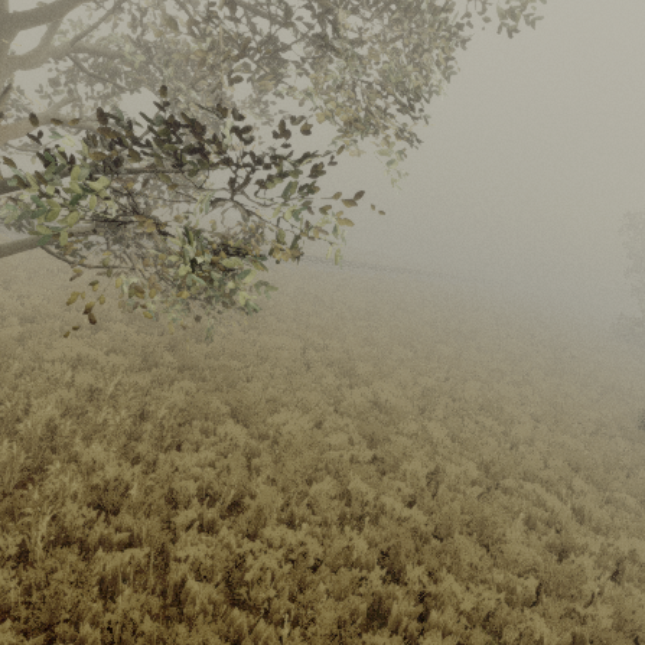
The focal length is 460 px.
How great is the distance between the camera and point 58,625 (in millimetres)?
5322

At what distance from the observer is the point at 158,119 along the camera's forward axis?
185 inches

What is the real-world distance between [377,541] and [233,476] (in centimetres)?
252

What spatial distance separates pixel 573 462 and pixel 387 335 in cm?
995

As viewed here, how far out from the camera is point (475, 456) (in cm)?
1101

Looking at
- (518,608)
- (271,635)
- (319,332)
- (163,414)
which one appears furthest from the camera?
(319,332)

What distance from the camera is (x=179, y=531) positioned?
23.1 ft

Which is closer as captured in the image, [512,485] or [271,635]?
[271,635]

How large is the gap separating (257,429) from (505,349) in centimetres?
1592

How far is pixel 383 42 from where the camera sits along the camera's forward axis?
711 centimetres

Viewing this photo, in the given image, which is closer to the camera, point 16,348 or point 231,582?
point 231,582

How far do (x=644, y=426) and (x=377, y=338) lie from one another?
9.92m

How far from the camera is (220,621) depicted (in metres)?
5.71

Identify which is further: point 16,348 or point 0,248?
point 16,348

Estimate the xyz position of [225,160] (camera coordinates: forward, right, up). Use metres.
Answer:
(5.54, -1.15, 1.98)

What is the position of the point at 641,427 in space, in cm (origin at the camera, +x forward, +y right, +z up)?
(1653, 1176, -382)

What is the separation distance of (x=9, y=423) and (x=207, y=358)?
5099 millimetres

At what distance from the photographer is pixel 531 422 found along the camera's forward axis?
13863 mm

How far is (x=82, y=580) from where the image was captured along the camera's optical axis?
5.74 m

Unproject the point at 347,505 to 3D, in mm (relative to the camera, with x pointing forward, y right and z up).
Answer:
(8824, 503, -3261)

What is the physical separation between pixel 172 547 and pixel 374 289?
25130mm

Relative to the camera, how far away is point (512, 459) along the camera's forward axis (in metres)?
10.7

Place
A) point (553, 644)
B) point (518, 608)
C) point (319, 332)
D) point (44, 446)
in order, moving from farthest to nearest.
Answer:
point (319, 332), point (44, 446), point (518, 608), point (553, 644)
